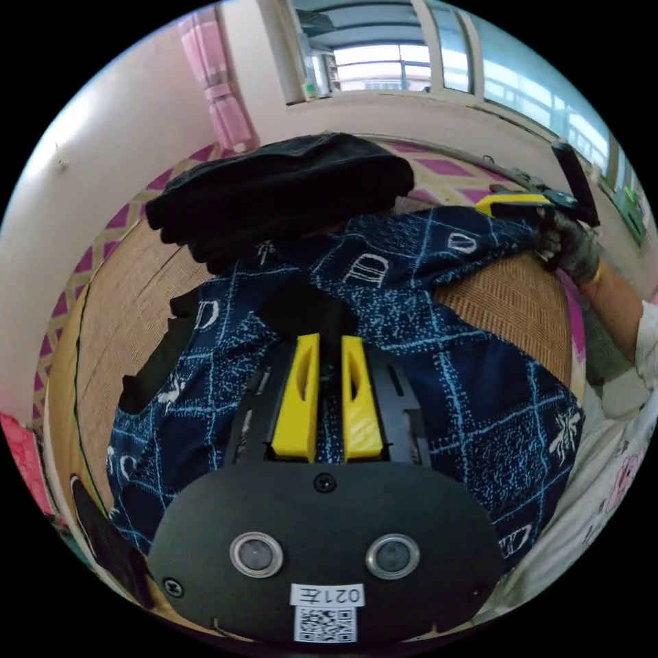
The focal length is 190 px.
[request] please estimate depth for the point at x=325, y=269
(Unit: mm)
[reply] Roughly 199 millimeters.
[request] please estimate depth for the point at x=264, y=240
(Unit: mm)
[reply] Roughly 218 millimeters.
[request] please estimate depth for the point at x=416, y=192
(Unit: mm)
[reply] Roughly 286 millimeters.
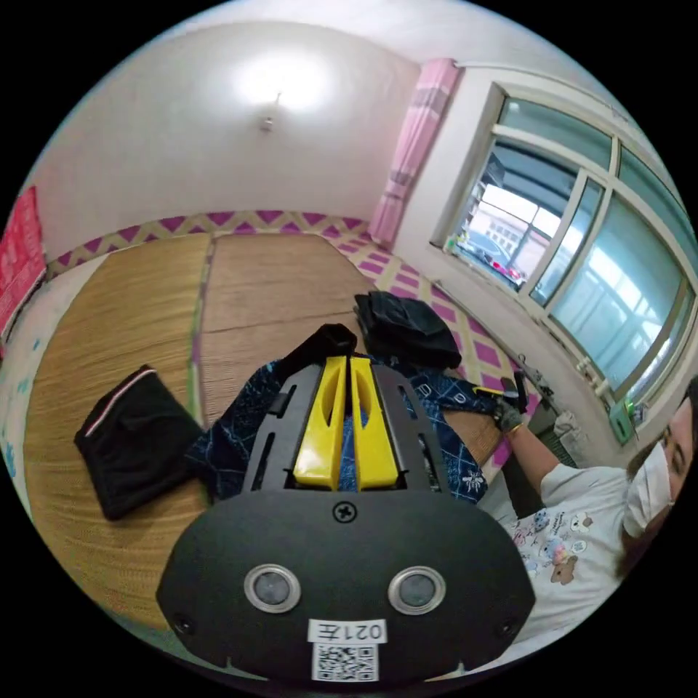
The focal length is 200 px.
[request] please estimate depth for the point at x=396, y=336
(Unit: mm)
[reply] Roughly 582 millimeters.
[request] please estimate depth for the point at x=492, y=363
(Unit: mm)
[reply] Roughly 813 millimeters.
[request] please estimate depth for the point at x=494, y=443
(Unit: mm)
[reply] Roughly 514 millimeters.
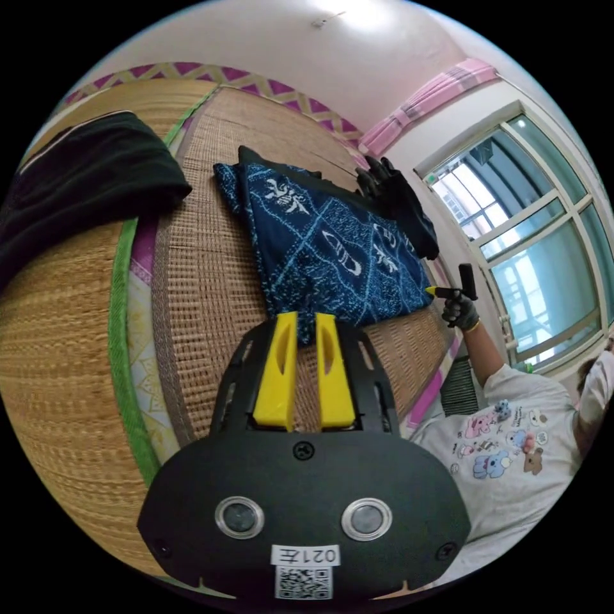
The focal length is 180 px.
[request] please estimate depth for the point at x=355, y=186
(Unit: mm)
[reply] Roughly 495 millimeters.
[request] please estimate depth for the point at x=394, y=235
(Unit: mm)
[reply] Roughly 400 millimeters.
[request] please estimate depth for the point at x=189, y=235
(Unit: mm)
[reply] Roughly 140 millimeters.
